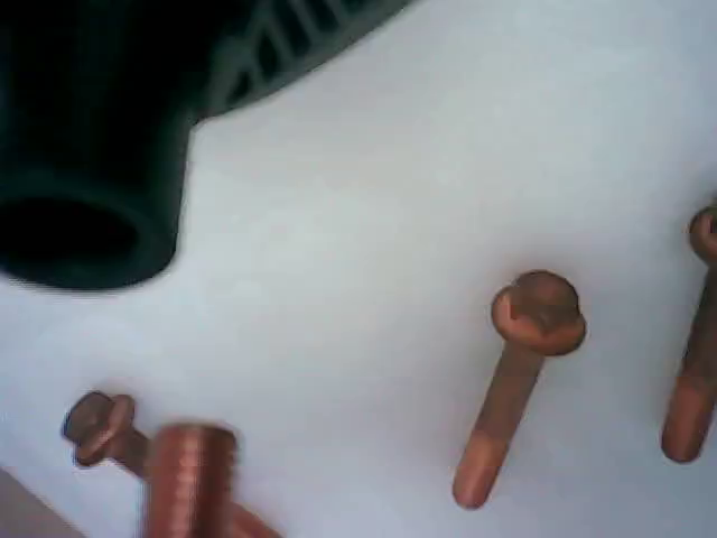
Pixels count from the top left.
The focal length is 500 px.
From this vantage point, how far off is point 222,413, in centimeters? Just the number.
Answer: 14.6
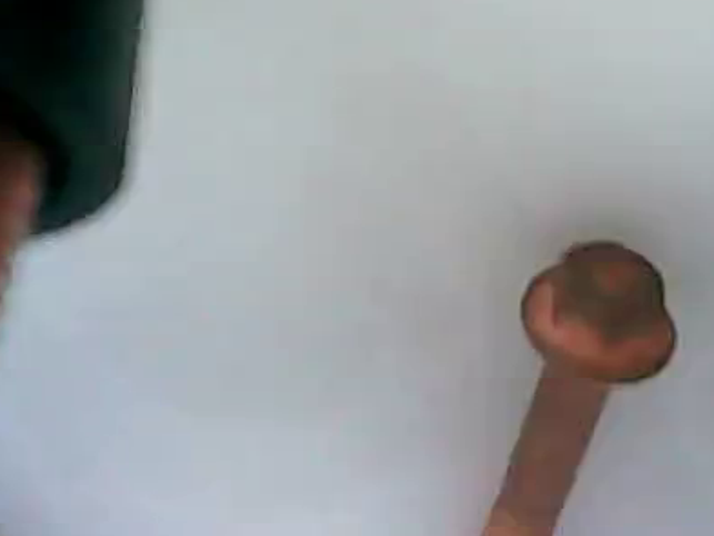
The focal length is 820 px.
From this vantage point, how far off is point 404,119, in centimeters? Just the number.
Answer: 11.7
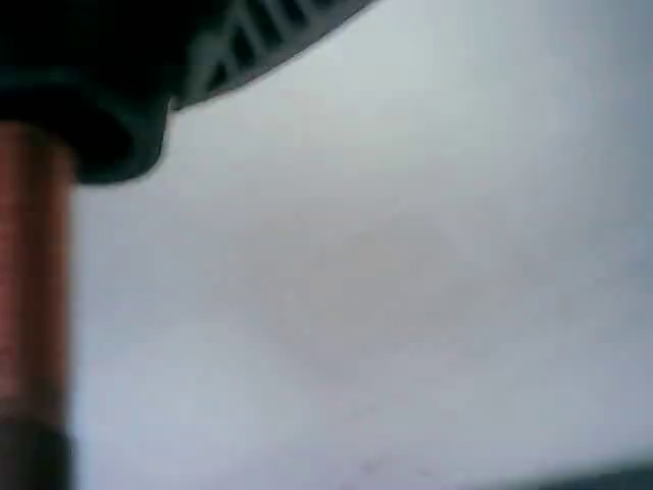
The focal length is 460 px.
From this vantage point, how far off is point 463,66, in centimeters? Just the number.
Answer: 11.9
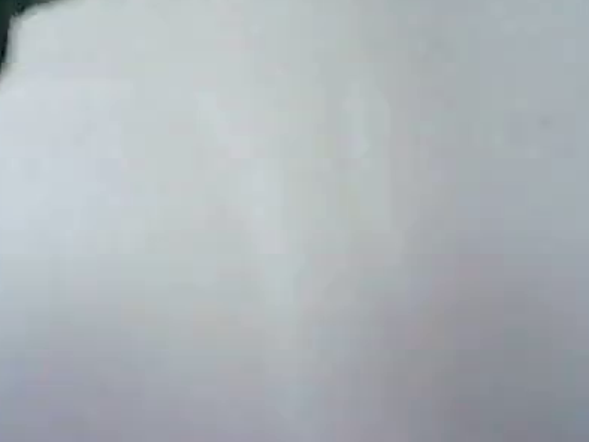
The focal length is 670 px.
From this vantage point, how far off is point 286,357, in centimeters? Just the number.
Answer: 7.8
